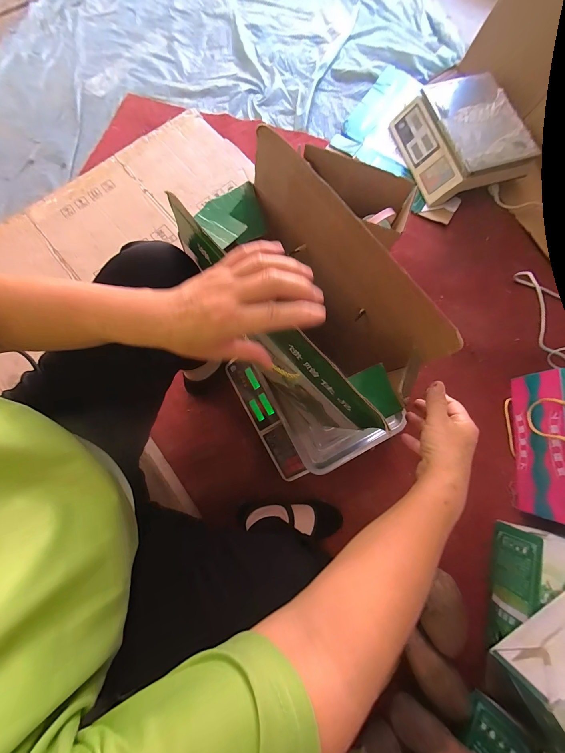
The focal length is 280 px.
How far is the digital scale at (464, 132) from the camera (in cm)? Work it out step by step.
Edge pixels: (405, 164), (514, 109)
True size ≈ 37.8 cm
Apparent size = √((514 - 405)² + (164 - 109)²) = 122 px
Depth = focal length × true size / apparent size = 280 × 37.8 / 122 = 86.8 cm
